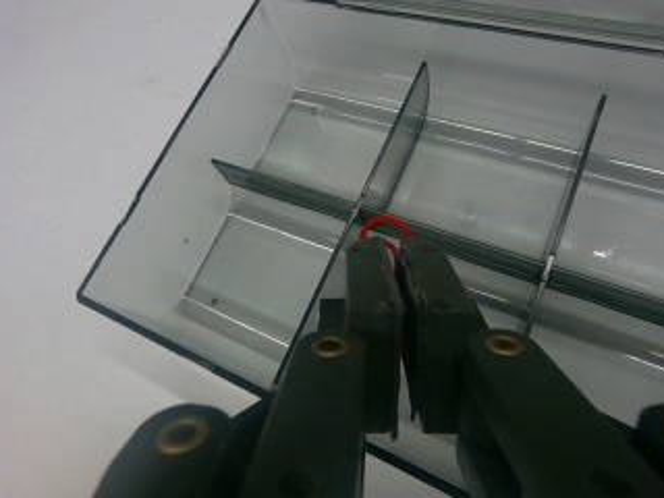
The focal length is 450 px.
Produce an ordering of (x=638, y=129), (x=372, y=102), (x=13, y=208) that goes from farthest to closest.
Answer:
(x=13, y=208) → (x=372, y=102) → (x=638, y=129)

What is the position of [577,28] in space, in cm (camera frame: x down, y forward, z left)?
(-6.3, 12.4, -7.0)

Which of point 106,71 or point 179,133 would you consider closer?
point 179,133

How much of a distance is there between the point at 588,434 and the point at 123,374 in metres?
0.164

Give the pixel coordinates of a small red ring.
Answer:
(382,227)

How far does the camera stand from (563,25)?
0.126 metres

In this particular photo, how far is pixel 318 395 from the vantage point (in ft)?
0.198

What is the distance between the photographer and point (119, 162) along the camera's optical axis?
0.699 ft

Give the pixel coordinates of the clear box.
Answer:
(225,250)

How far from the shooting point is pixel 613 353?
0.129 metres

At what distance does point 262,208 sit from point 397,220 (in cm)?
5.6

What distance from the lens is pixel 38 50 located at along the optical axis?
262mm

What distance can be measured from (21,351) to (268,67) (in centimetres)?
15.2

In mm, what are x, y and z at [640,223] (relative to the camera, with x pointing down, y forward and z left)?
(-8, 140, -99)

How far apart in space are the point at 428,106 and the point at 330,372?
0.137 meters

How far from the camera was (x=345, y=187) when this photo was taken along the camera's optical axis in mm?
174

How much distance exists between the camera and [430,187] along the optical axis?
16.4cm

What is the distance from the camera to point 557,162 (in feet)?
0.504
